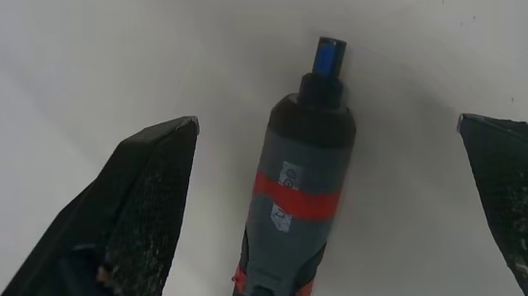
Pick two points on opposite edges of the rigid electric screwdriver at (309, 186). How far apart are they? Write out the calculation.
Actual span ≈ 3.2 cm
Opposite edges: (255, 174), (339, 194)
Span in pixels = sqrt((339 - 255)^2 + (194 - 174)^2) = 86 px
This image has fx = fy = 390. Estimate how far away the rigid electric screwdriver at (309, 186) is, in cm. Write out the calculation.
Depth = focal length * actual span / span in pixels = 390 * 3.2 / 86 = 14.5 cm
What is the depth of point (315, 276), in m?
0.165
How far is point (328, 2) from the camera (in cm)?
15.0
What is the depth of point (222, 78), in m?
0.164
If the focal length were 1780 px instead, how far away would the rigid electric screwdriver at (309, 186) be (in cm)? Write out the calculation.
Depth = focal length * actual span / span in pixels = 1780 * 3.2 / 86 = 66.2 cm
